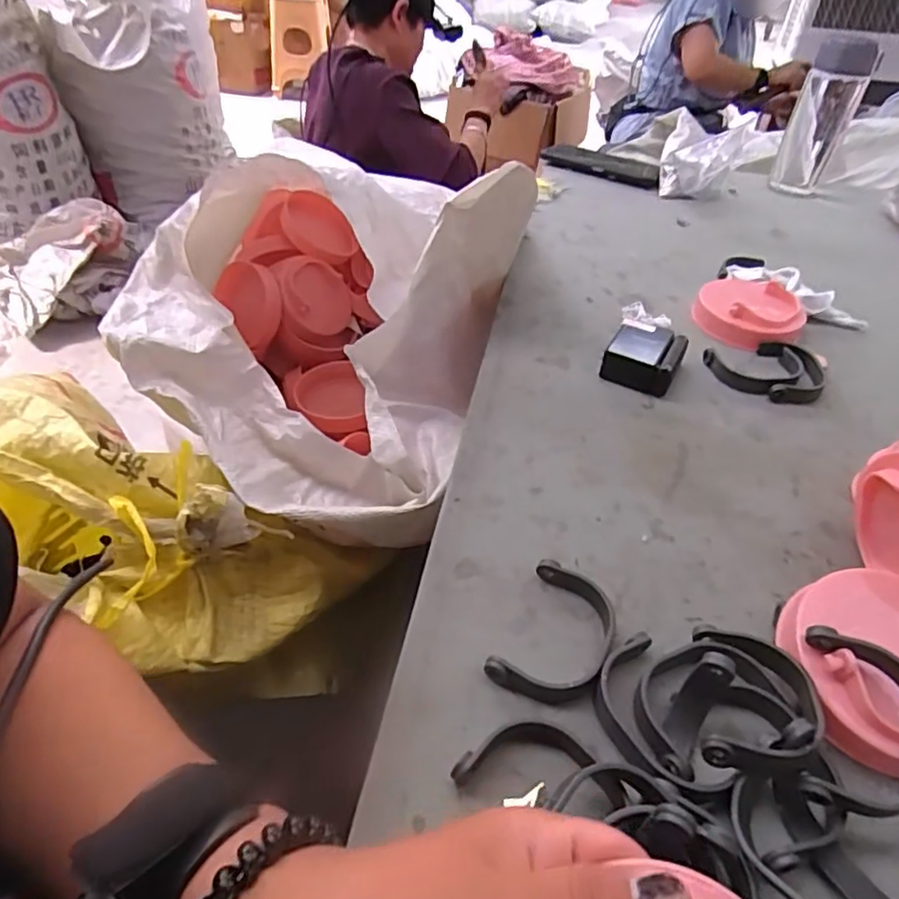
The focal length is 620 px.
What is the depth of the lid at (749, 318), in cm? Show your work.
Endpoints: (691, 309), (806, 319)
Real size ≈ 10.7 cm
Size in the image = √((806 − 691)² + (319 − 309)²) = 115 px
Depth = focal length × real size ÷ size in the image = 620 × 10.7 ÷ 115 = 57.7 cm
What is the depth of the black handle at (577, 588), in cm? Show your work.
Endpoints: (589, 579), (526, 697)
Real size ≈ 7.0 cm
Size in the image = √((589 − 526)² + (697 − 579)²) = 134 px
Depth = focal length × real size ÷ size in the image = 620 × 7.0 ÷ 134 = 32.4 cm
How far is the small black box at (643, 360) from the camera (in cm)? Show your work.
Endpoints: (608, 344), (678, 369)
Real size ≈ 6.1 cm
Size in the image = √((678 − 608)² + (369 − 344)²) = 74 px
Depth = focal length × real size ÷ size in the image = 620 × 6.1 ÷ 74 = 51.1 cm
